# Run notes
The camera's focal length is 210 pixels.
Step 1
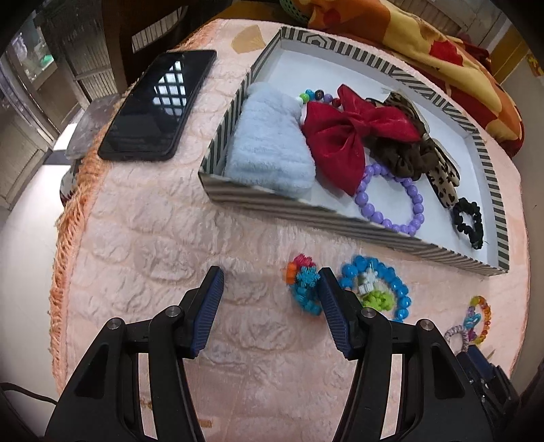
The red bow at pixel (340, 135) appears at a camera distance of 0.131 m.
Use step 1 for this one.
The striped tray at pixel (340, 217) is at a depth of 0.107 m.
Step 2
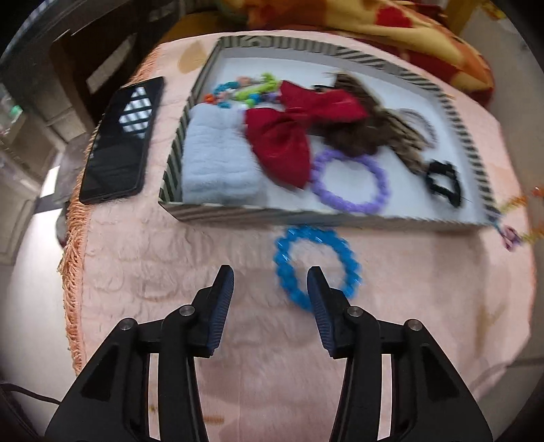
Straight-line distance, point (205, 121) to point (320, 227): 0.108 m.
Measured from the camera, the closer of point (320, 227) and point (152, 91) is point (320, 227).
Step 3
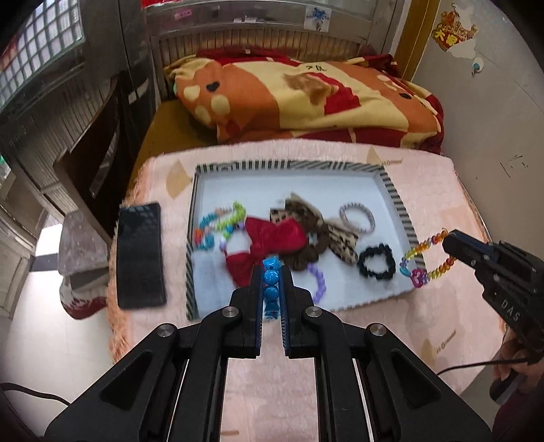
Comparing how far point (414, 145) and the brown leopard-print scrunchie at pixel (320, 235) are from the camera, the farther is point (414, 145).
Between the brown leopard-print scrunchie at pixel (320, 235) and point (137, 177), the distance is 0.320 m.
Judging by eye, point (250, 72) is 0.332 m from the camera.
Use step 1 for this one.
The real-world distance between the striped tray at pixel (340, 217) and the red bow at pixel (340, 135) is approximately 0.063 m.
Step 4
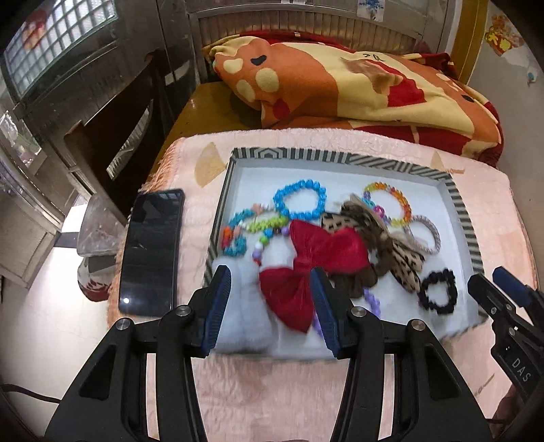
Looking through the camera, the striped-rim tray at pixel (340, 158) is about 0.249 m away.
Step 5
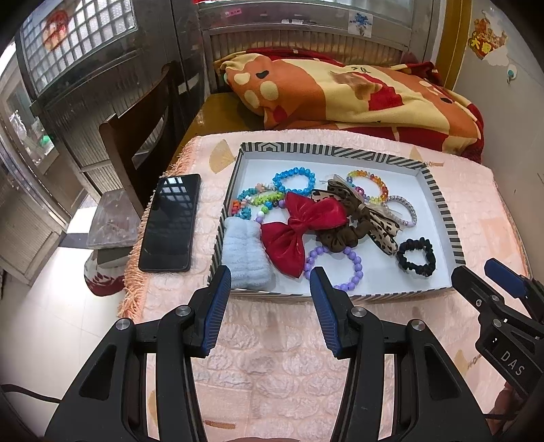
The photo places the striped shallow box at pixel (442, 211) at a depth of 0.251 m.
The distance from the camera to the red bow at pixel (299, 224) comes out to 0.239 m.
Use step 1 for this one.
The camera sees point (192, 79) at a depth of 0.158 m.
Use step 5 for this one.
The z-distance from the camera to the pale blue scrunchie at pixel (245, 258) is 0.208 m.
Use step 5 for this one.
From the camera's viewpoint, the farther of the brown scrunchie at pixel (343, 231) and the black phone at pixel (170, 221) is the black phone.
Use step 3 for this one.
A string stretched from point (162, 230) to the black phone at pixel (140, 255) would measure 0.051 m.
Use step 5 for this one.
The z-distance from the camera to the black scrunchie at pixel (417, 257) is 0.238 m.
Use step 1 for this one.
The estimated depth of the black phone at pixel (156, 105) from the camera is 0.145 m.
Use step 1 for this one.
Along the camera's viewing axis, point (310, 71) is 0.187 m out.
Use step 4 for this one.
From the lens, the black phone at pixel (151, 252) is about 0.213 m away.
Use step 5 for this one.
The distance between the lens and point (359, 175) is 0.317 m.
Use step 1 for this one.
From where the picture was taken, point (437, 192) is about 0.161 m away.
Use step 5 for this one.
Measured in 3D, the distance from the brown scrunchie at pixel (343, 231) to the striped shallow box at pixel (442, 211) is 0.193 m.
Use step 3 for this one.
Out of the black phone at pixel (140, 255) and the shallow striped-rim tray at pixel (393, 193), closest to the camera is the black phone.
